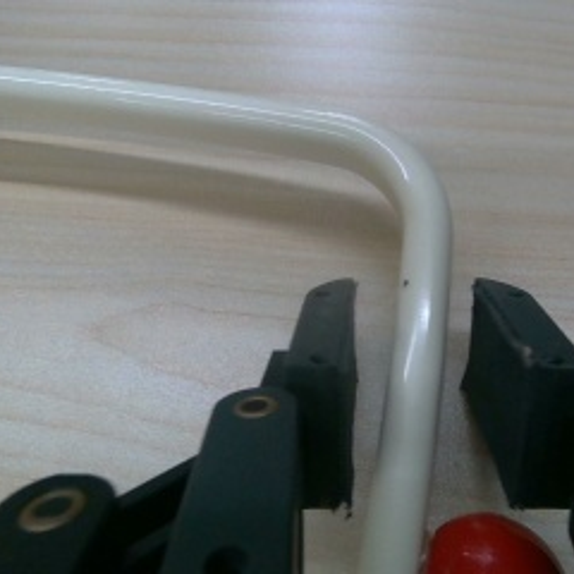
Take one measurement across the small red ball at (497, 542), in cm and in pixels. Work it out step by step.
Actual span ≈ 1.5 cm
Endpoints: (429, 542), (541, 542)
Span in pixels = 541 - 429 = 112 px
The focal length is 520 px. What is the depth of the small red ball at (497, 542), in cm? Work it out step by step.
Distance from the camera = focal length × actual span / span in pixels = 520 × 1.5 / 112 = 7.0 cm
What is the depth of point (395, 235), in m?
0.128
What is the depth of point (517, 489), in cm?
7.3
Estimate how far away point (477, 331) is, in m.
0.089
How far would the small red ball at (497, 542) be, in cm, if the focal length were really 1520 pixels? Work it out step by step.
Distance from the camera = focal length × actual span / span in pixels = 1520 × 1.5 / 112 = 20.4 cm
